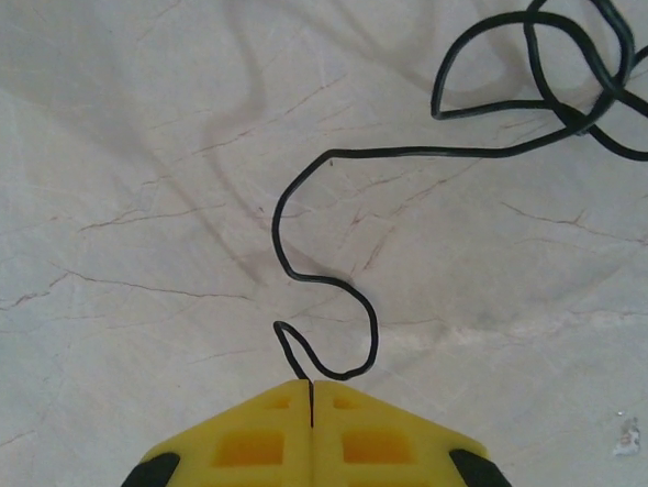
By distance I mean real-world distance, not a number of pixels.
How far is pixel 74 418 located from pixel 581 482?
0.528ft

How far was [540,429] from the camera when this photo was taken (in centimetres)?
11.5

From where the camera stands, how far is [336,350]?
4.73 inches

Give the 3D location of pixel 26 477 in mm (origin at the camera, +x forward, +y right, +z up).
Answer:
(164, -117, -92)

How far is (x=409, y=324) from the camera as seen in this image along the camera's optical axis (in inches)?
4.47

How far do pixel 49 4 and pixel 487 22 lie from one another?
0.11 meters

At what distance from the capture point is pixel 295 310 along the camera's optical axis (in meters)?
0.12

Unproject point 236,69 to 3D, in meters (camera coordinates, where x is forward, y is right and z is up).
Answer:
(0.104, -0.021, 0.042)

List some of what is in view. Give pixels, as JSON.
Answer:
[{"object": "dark wire", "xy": [277, 228]}]

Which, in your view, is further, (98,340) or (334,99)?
(98,340)

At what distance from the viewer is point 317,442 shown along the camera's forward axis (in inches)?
2.59

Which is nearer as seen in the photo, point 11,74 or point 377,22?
point 377,22

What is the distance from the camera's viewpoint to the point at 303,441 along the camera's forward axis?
66 millimetres

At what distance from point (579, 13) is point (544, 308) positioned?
6.4 cm

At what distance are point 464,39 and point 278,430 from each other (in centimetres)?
8.6

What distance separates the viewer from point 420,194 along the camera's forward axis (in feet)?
0.34

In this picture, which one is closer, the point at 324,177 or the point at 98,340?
the point at 324,177

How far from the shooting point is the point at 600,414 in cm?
11.0
